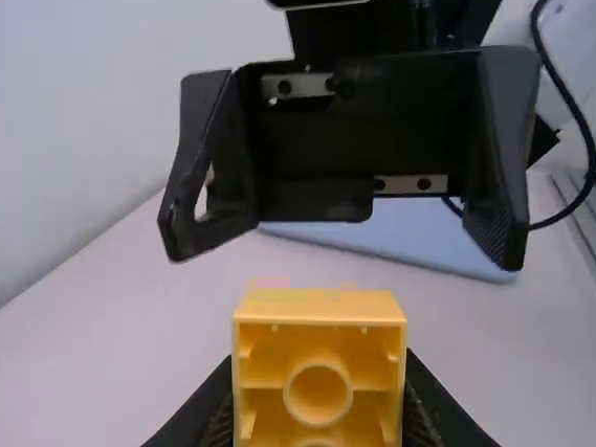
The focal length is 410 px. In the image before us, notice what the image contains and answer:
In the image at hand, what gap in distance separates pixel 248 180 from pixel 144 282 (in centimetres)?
37.5

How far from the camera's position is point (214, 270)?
0.523 m

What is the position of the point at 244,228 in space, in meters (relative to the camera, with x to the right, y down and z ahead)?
(-0.021, 0.002, 0.165)

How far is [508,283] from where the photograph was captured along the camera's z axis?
1.738ft

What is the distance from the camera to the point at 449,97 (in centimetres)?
14.9

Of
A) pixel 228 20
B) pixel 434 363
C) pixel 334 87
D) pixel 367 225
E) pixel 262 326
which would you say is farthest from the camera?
pixel 228 20

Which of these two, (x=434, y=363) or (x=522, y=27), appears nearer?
(x=522, y=27)

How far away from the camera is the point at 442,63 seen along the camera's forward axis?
0.472ft

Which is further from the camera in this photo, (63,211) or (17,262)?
(63,211)

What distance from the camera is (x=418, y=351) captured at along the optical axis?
1.393ft

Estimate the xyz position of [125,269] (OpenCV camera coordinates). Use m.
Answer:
(-0.214, 0.057, 0.515)

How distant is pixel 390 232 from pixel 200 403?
1.841ft

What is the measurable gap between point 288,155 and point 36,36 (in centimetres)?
43.3

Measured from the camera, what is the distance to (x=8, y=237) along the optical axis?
46.9 cm

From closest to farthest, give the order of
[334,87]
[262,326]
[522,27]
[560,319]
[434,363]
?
[262,326]
[334,87]
[522,27]
[434,363]
[560,319]

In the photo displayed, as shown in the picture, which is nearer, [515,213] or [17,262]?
[515,213]

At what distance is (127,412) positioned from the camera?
0.352m

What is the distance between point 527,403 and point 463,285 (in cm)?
17.3

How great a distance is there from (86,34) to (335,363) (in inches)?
22.83

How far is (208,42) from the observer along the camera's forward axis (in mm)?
779

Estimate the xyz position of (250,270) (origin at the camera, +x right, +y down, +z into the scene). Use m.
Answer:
(-0.060, 0.060, 0.527)

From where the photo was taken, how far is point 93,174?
573mm

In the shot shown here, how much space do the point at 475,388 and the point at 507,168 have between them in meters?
0.357
